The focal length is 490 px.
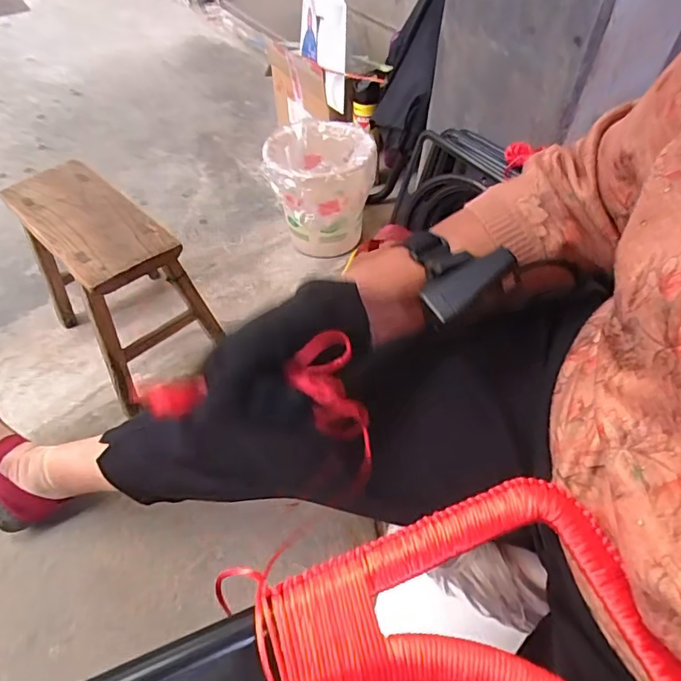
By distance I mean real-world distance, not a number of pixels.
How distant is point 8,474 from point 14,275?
1.928 feet

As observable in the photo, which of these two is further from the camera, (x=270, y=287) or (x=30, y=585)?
(x=270, y=287)

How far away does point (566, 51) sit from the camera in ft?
2.077

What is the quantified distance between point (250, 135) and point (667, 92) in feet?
4.186

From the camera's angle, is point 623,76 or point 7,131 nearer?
point 623,76

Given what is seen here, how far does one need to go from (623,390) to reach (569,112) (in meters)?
0.572

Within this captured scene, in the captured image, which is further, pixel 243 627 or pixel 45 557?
pixel 45 557

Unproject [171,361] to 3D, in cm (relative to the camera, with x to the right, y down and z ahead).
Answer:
(-31.7, 3.6, 94.0)

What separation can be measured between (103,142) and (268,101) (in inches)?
19.73

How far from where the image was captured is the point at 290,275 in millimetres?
1062

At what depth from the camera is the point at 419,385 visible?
39.3cm

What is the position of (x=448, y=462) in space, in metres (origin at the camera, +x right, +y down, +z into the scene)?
(0.086, 0.095, 0.398)

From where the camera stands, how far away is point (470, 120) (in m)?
0.786

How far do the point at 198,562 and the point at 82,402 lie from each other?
0.359m

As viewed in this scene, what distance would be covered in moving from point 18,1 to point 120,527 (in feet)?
7.489

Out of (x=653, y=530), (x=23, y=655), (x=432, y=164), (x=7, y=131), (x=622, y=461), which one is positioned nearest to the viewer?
(x=653, y=530)

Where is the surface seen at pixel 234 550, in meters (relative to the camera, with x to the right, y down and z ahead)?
(-0.151, 0.299, 0.737)

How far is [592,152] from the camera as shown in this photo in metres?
0.329

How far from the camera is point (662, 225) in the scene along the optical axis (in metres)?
0.227

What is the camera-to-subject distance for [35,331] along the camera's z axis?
1003 mm

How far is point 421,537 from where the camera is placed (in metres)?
0.257

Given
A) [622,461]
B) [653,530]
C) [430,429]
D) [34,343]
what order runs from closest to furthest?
[653,530] → [622,461] → [430,429] → [34,343]

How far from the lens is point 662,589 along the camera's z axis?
0.208 metres
